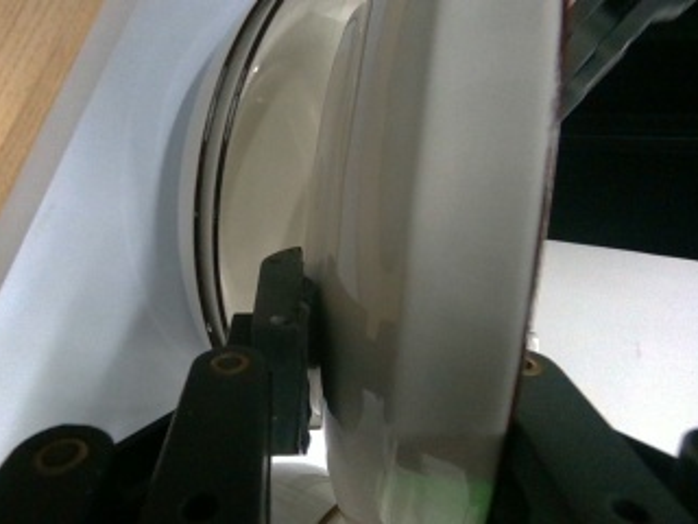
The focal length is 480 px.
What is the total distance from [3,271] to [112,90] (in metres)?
0.058

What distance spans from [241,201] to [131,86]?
0.056 meters

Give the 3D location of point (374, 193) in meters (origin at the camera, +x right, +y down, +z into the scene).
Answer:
(0.003, -0.009, 0.066)

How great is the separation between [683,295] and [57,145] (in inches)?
59.28

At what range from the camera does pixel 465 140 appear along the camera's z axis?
5.7 cm

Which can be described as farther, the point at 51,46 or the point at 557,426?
the point at 51,46

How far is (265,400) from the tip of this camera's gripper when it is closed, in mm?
50

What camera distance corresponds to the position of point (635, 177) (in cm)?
120.0

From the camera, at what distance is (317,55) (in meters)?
0.185

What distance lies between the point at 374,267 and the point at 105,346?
0.360ft

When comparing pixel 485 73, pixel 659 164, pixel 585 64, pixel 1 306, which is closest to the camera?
pixel 485 73

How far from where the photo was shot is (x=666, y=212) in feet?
3.779

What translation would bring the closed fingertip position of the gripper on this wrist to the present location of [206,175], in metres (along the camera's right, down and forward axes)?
(-0.035, -0.029, 0.010)

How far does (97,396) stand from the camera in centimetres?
13.8

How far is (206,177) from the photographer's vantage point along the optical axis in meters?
0.122

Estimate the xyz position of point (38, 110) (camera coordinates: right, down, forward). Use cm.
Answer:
(-8.8, -4.3, 12.6)

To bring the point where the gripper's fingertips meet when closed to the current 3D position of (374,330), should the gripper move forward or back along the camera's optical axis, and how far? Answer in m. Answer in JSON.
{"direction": "back", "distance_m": 0.045}

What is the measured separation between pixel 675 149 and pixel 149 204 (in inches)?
48.85

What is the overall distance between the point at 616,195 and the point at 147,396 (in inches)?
51.71

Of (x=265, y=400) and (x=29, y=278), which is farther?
(x=29, y=278)

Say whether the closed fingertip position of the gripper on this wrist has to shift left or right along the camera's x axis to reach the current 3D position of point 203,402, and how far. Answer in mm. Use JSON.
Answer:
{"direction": "left", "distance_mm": 18}

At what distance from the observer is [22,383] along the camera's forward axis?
11.9 centimetres

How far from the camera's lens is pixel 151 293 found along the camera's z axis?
151 mm

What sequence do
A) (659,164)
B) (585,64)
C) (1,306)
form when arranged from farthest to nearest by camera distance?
(659,164) → (585,64) → (1,306)

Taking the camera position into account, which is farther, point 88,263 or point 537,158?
point 88,263

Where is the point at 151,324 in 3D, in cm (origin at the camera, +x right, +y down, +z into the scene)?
(-6.6, 2.1, 15.3)

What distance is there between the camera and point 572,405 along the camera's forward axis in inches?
2.73
